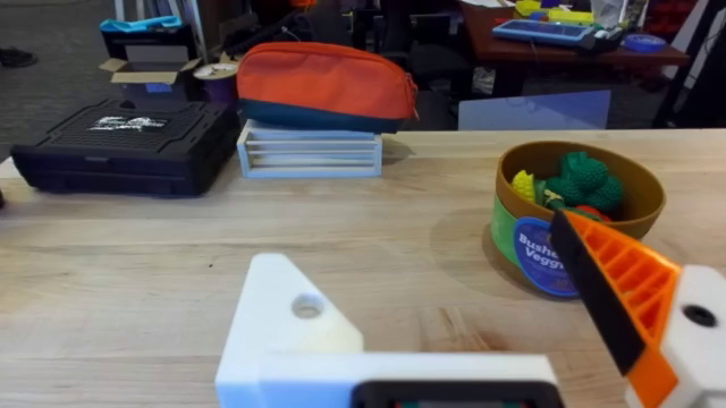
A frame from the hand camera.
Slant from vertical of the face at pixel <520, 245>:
7 deg
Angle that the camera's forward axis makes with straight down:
55 deg
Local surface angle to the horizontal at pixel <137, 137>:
1 deg
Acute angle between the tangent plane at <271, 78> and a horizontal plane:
59 deg
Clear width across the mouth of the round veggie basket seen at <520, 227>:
13 cm
